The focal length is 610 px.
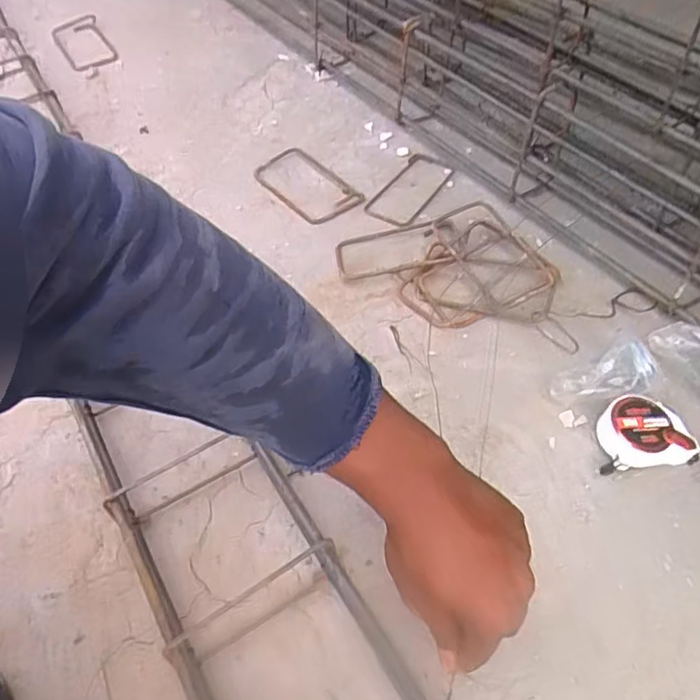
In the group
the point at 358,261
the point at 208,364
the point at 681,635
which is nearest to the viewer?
the point at 208,364

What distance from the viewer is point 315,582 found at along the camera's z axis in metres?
0.521

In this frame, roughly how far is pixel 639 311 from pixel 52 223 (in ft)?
2.072

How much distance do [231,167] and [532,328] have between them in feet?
1.636

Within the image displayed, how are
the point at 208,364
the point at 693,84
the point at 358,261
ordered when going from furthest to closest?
the point at 358,261 > the point at 693,84 > the point at 208,364

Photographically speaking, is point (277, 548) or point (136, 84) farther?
point (136, 84)

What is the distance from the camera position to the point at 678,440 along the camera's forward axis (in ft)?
1.828

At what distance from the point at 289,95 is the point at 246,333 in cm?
82.9

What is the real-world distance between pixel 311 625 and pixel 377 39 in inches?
39.65

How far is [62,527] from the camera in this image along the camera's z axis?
0.564 m

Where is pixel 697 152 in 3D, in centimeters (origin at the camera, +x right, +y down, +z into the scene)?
(37.9, -21.5, 66.2)

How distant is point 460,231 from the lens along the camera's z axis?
2.454 ft

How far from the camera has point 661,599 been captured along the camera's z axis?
502 mm

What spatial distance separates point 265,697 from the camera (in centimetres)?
47.1

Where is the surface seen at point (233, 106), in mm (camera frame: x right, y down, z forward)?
(-187, -389, 972)

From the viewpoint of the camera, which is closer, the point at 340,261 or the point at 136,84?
the point at 340,261

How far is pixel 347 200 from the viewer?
32.37 inches

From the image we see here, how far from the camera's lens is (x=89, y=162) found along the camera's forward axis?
258mm

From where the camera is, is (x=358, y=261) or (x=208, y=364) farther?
(x=358, y=261)

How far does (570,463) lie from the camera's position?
0.580 m

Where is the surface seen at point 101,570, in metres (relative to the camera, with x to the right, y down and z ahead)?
(-0.220, 0.195, 0.538)

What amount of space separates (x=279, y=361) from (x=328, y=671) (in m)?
0.302

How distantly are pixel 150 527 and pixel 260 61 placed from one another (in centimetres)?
84.7
